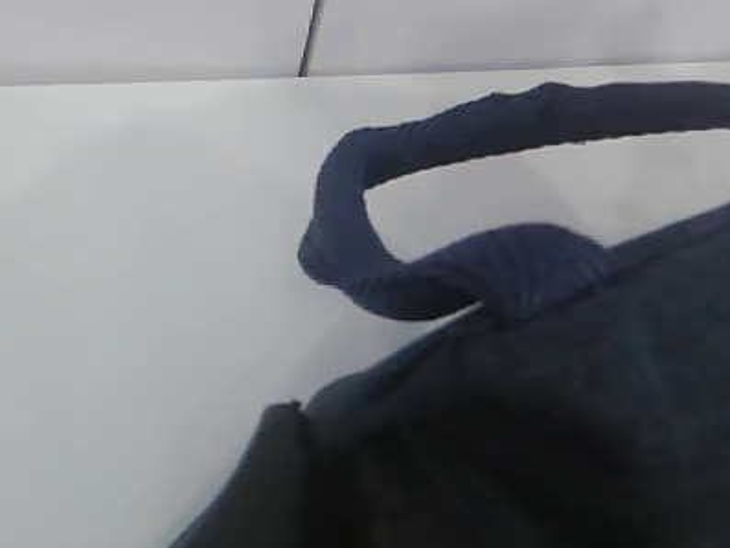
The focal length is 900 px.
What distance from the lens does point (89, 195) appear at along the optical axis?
32.5 centimetres

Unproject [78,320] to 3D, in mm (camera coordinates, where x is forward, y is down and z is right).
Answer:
(296, 16, -95)

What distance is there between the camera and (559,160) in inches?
15.92

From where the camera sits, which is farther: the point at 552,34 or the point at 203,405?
the point at 552,34

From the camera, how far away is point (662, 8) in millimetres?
436

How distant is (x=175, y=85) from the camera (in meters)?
0.367

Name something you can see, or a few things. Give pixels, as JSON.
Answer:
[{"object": "loop handle", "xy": [355, 238]}]

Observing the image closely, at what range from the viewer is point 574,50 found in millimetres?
444

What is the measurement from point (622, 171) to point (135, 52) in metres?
0.218

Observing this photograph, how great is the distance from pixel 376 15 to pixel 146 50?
0.098m

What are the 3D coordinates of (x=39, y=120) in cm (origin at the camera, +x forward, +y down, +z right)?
(33.9, -5.9, -12.5)

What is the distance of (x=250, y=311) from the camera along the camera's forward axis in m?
0.315

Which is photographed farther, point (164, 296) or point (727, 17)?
point (727, 17)

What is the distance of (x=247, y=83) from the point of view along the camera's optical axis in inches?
14.84

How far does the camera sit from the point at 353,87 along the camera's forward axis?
15.46 inches

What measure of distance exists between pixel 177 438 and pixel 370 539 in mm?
207

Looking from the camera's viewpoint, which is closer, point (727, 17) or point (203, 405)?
point (203, 405)

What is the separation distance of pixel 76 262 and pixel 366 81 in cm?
15.6
